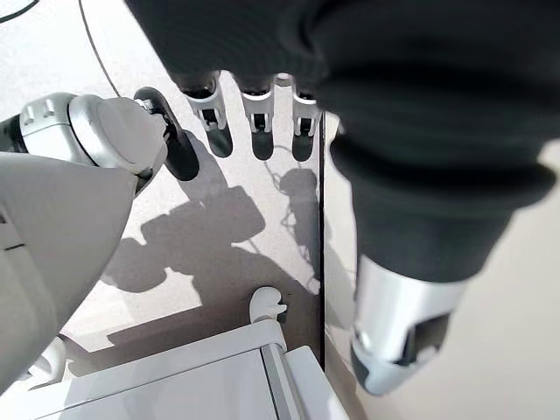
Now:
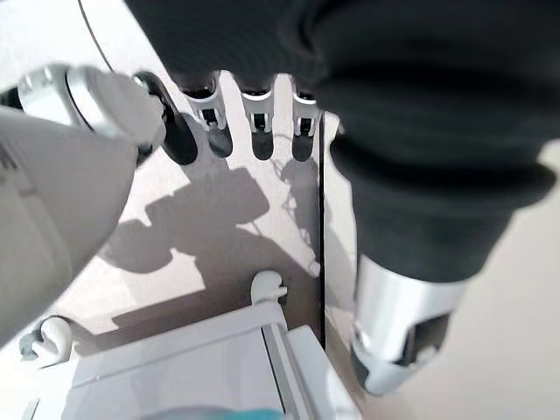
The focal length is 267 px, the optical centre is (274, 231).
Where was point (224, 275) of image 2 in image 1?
[222, 291]
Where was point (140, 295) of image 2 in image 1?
[137, 312]
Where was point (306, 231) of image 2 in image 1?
[306, 247]
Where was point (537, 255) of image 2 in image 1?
[539, 284]
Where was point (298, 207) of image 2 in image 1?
[297, 224]
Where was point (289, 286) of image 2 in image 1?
[288, 304]
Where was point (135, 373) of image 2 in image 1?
[129, 395]
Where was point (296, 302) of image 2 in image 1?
[295, 320]
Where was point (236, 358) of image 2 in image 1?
[233, 380]
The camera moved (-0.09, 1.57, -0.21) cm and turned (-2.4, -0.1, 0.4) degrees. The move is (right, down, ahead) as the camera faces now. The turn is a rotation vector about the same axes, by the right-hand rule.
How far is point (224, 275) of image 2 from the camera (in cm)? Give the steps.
In image 1: (222, 291)
Lens distortion: small
Corrected for the turn = (222, 291) rotated by (2.4, 0.1, -0.4) degrees = (223, 280)
Shift in y = 280 - 275 = 5 px, too small to triangulate
Estimated depth ≈ 82.6 cm
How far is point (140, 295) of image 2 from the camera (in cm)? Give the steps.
In image 1: (137, 312)
Lens distortion: small
Corrected for the turn = (137, 312) rotated by (2.4, 0.1, -0.4) degrees = (140, 301)
Shift in y = 301 - 295 = 6 px, too small to triangulate
Estimated depth ≈ 80.2 cm
